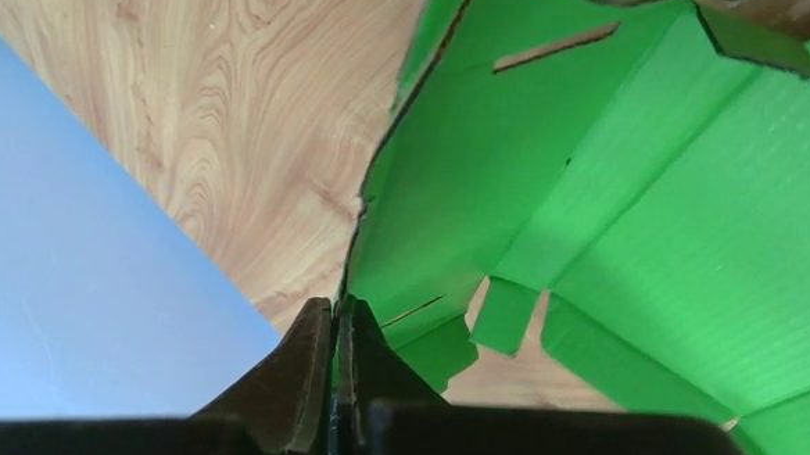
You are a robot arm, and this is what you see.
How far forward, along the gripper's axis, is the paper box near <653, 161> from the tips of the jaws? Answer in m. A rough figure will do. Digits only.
0.05
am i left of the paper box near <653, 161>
Yep
